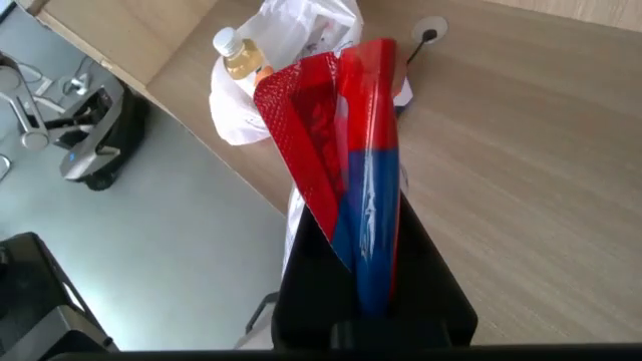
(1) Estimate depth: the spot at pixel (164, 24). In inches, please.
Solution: 31.1 inches
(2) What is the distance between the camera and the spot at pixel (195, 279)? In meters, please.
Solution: 1.419 meters
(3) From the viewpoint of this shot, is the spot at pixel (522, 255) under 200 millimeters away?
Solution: no
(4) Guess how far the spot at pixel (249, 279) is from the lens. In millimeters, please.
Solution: 1327 millimeters
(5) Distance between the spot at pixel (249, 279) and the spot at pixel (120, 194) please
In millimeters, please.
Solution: 1019 millimeters
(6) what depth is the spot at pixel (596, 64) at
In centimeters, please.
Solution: 42.0 centimeters
